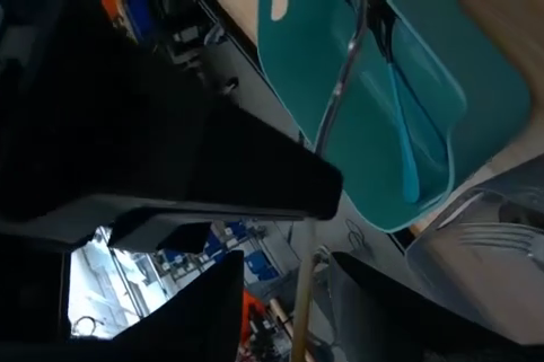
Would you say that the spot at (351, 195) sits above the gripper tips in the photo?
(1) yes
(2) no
1
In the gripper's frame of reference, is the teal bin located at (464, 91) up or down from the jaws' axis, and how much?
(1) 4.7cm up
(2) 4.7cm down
1
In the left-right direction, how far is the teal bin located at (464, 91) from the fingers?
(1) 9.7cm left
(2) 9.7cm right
2
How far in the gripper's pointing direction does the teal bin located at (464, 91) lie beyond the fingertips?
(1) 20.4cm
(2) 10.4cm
2
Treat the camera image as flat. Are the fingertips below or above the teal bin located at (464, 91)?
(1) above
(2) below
2
